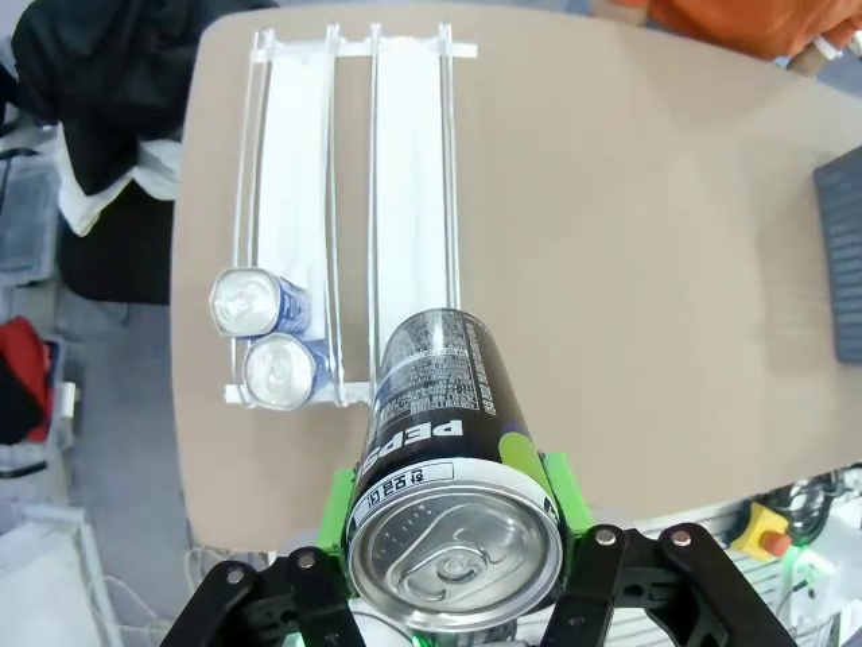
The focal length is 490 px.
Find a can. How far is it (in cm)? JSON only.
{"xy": [256, 303], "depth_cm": 31.1}
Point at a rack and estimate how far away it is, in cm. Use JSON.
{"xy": [286, 212], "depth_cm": 44.5}
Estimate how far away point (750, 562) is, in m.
0.65
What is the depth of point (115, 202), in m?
0.88
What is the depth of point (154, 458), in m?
1.29
